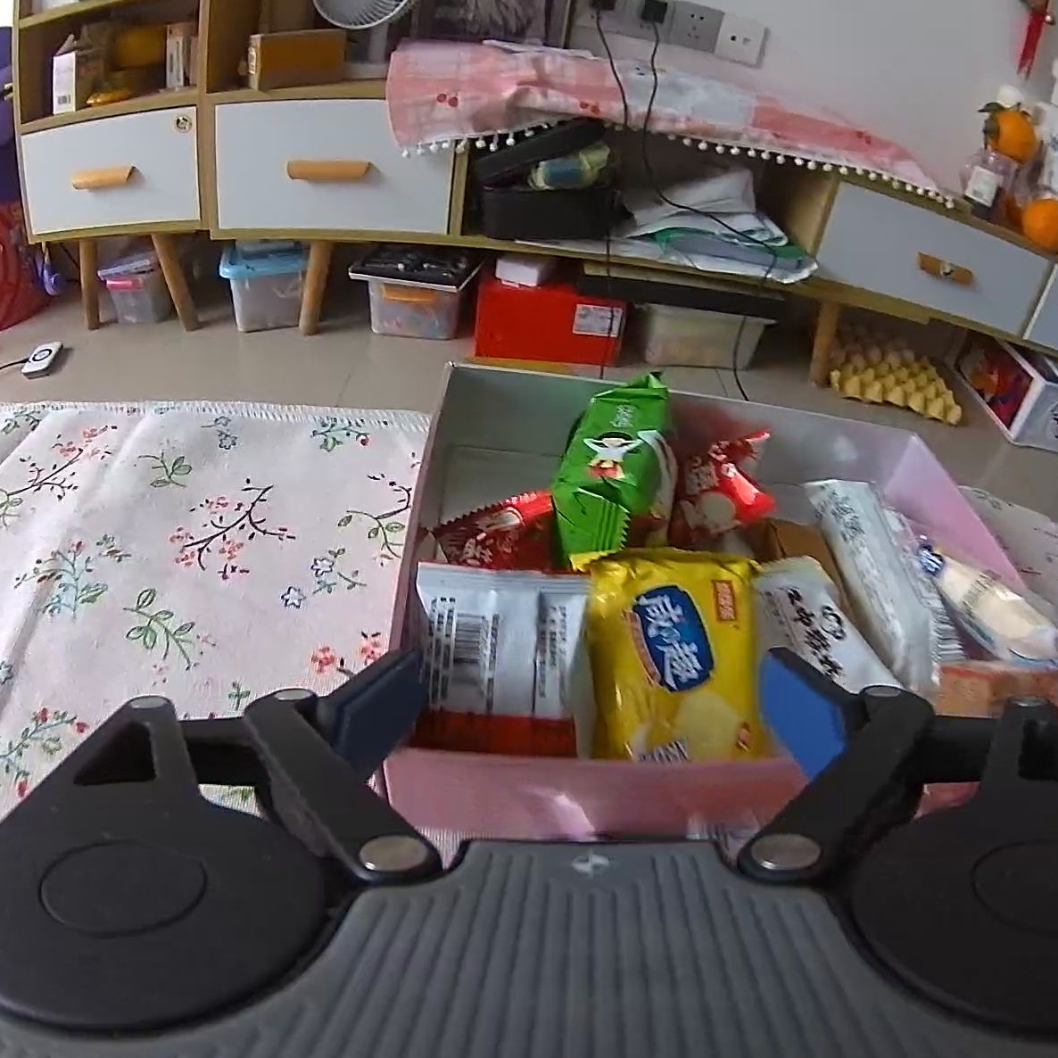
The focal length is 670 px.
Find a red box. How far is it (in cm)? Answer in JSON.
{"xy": [549, 318], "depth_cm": 97.9}
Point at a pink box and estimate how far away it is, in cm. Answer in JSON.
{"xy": [594, 791], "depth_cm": 15.8}
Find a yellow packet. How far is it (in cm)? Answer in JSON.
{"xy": [674, 657], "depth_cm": 19.6}
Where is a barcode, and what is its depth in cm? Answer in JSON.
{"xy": [468, 638], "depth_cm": 18.1}
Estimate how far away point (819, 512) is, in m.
0.31
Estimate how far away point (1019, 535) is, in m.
0.36
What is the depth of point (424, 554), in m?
0.21
